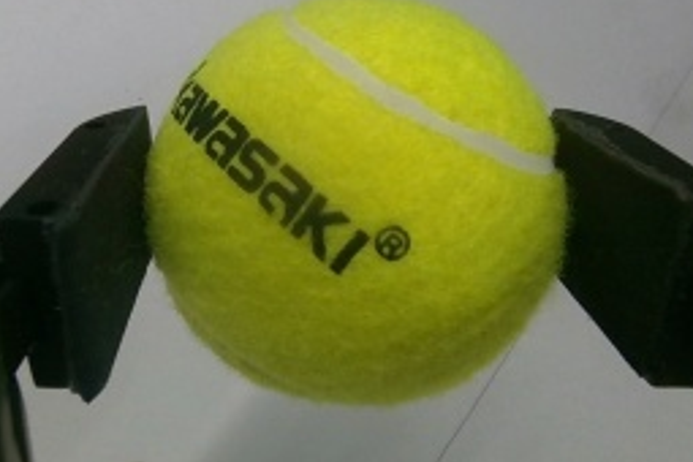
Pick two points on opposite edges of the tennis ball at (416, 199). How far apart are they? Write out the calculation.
Actual span ≈ 6.7 cm
Edges: (148, 199), (563, 199)
Span in pixels = 563 - 148 = 415 px
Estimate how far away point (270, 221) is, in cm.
8.5
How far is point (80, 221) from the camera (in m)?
0.077
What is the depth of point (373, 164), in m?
0.083
